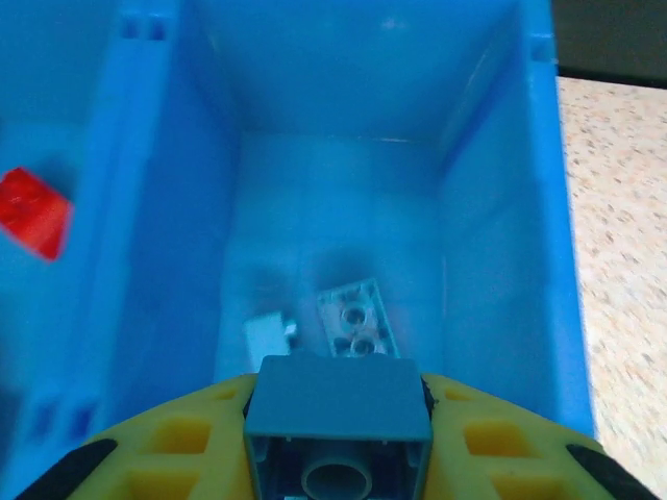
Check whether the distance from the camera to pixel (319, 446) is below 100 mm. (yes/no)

Yes

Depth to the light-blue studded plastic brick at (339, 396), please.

67 mm

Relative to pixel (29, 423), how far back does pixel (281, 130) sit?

139 mm

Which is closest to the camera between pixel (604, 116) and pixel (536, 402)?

Pixel (536, 402)

